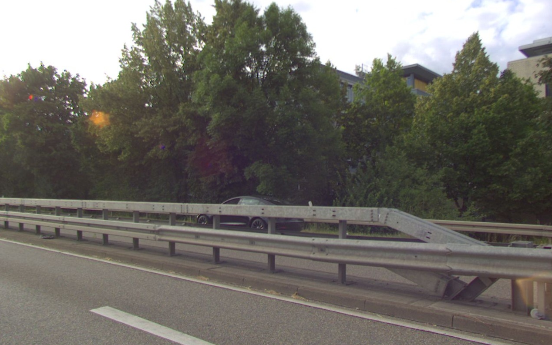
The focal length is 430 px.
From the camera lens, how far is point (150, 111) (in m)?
27.8

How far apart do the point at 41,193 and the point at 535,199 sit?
39170mm

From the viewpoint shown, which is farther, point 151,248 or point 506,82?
point 506,82

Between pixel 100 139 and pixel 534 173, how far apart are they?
26.6m

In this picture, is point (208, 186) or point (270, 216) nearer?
point (270, 216)

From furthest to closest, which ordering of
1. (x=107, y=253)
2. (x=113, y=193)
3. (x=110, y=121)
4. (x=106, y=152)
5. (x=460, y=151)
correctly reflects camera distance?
1. (x=113, y=193)
2. (x=106, y=152)
3. (x=110, y=121)
4. (x=460, y=151)
5. (x=107, y=253)

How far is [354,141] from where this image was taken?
3464 cm

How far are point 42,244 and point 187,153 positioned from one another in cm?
1347

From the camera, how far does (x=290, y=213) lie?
21.5 ft

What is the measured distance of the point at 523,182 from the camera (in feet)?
73.0

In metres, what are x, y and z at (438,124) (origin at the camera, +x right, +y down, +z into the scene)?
(8.78, -2.55, 24.02)

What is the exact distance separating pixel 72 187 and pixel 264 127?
25.5 meters

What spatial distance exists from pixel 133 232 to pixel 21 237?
217 inches

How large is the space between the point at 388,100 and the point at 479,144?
11206mm

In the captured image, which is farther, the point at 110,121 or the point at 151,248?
the point at 110,121

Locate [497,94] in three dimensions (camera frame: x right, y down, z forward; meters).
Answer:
(11.76, -4.03, 23.70)

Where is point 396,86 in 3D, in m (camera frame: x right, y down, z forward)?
(9.38, -6.55, 34.50)

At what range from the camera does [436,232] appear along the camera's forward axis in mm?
5543

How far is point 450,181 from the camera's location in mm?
23563

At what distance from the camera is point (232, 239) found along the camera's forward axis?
7.15m

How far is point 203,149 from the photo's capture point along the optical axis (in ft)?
81.7

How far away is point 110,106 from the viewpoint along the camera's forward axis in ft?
84.9

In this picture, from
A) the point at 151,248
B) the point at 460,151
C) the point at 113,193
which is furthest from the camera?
the point at 113,193
